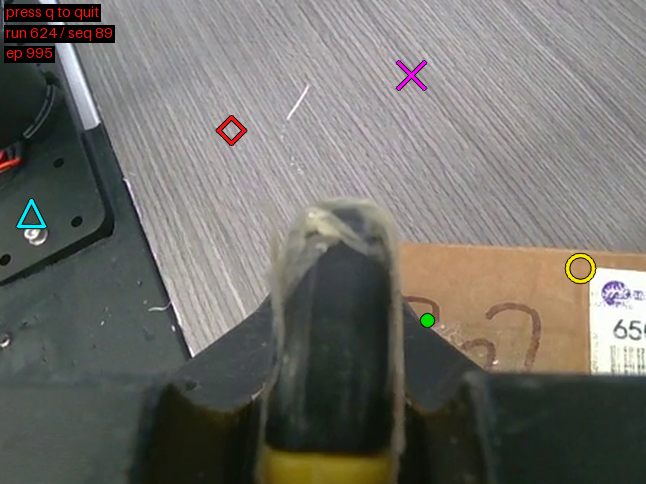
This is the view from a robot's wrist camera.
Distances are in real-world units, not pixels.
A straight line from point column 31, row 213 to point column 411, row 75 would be 209mm long.
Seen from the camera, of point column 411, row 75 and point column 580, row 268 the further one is point column 411, row 75.
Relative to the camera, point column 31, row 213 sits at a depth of 297mm.
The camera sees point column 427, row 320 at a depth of 173mm.
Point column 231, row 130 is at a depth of 301mm.
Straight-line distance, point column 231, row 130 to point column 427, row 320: 172mm.
